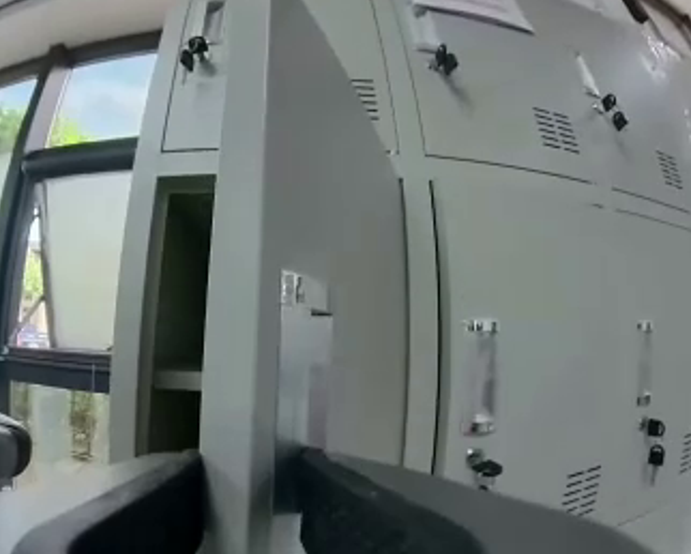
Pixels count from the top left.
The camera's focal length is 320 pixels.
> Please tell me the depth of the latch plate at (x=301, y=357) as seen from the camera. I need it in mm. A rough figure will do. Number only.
107
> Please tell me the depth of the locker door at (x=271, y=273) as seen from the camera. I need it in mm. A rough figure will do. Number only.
99
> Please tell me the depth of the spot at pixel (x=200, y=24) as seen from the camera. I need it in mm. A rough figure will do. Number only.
344
